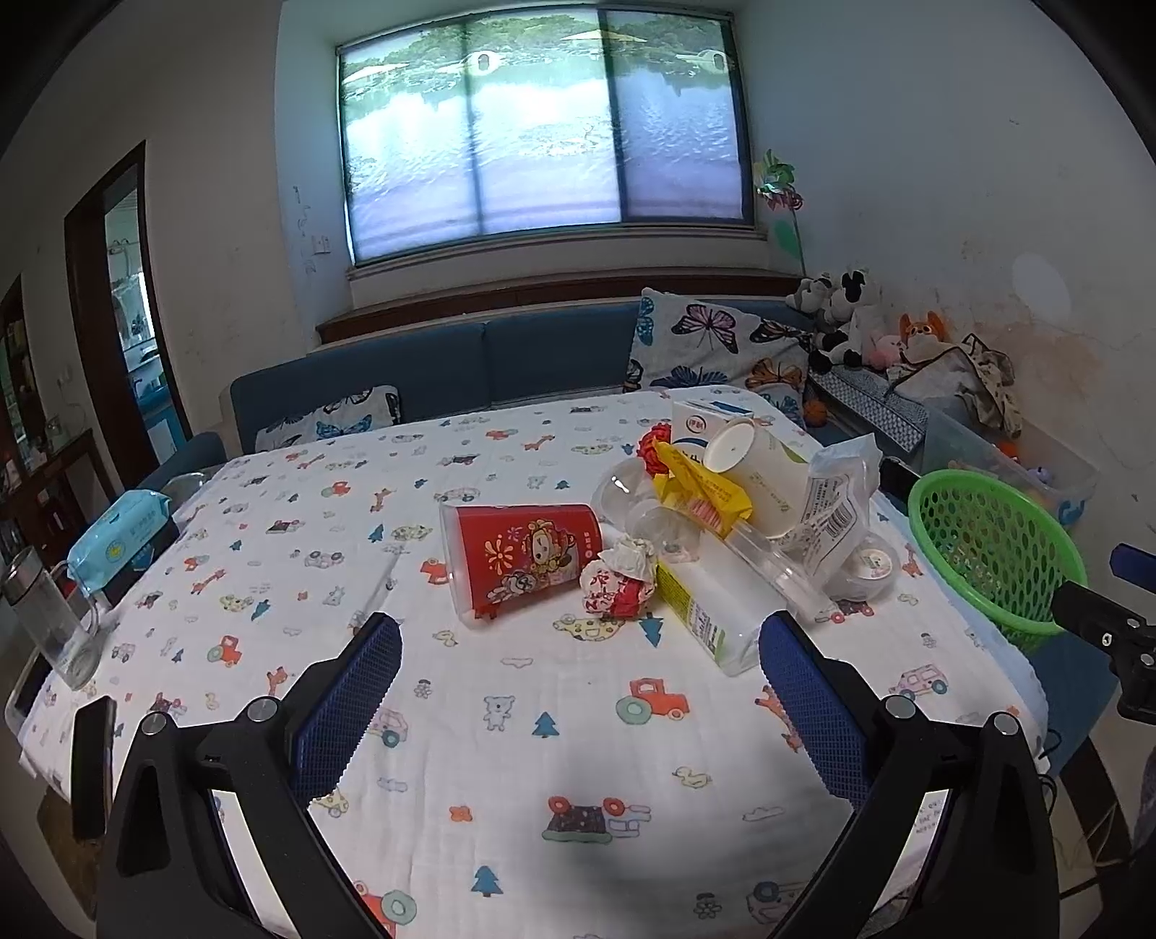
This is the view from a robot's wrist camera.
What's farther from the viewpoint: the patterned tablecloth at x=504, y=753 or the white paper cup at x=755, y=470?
Looks like the white paper cup.
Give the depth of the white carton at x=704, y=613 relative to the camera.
The white carton at x=704, y=613 sits about 27.4 cm away.
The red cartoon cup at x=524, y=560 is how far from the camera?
Around 30.4 cm.
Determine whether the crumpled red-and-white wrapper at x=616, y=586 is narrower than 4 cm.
No.
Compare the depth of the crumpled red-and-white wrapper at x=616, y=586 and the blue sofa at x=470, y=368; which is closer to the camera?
Pretty sure it's the crumpled red-and-white wrapper.
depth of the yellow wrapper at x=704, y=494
The yellow wrapper at x=704, y=494 sits about 31.5 cm away.
